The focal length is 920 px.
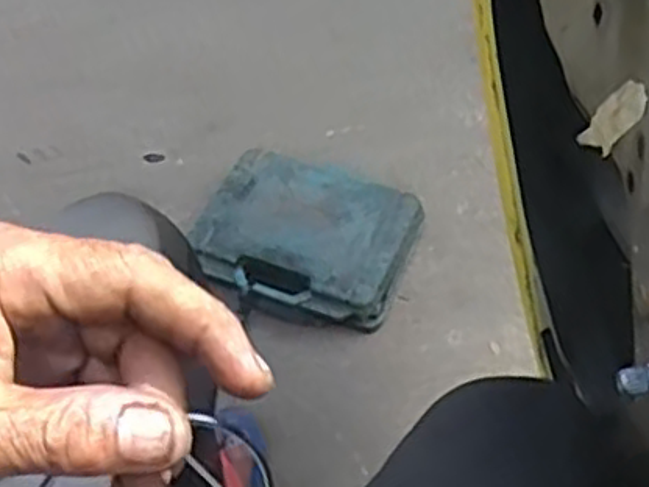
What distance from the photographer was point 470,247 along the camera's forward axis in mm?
1103

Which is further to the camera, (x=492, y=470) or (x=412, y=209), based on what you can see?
(x=412, y=209)

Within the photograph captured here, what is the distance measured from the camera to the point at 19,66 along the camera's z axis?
4.386 feet

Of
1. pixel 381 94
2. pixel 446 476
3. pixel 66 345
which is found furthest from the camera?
pixel 381 94

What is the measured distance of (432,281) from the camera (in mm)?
1080

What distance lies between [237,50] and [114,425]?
118.6cm

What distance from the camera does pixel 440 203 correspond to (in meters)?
1.134

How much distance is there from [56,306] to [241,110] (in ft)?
3.613

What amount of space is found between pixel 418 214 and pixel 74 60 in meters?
0.582

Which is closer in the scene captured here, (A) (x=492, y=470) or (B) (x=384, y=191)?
(A) (x=492, y=470)

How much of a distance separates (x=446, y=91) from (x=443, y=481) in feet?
2.803

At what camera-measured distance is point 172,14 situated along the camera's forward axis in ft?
4.527

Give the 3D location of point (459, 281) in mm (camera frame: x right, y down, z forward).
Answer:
(159, 45, 1083)

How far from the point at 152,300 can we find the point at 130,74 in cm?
115.7

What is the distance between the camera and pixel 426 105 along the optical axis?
4.058ft

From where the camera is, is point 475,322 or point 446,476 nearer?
point 446,476

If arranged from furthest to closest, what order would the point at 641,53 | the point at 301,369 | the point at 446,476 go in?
the point at 301,369 > the point at 446,476 > the point at 641,53

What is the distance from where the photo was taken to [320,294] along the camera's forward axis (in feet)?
3.336

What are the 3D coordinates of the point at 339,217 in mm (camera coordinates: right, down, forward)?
(17, -30, 1062)

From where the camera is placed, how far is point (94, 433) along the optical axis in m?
0.237

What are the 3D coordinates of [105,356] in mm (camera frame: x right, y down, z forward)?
(-65, 34, 273)

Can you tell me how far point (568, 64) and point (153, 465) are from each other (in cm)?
33.8

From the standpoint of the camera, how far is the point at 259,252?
1.050 meters
